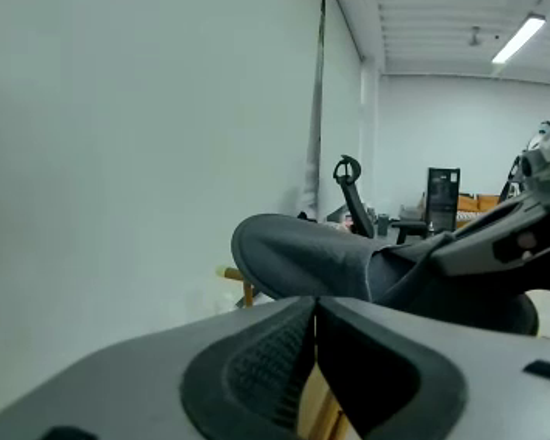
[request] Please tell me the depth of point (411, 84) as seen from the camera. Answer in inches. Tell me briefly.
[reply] From the lens, point (411, 84) is about 120.5 inches away.
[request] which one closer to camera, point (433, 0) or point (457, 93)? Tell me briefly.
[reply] Comparing how far point (433, 0) and point (457, 93) are from the camera, the nearer is point (433, 0).
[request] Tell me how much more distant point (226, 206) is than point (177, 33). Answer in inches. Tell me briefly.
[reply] The depth gap between point (177, 33) and the farther point (226, 206) is 13.6 inches.
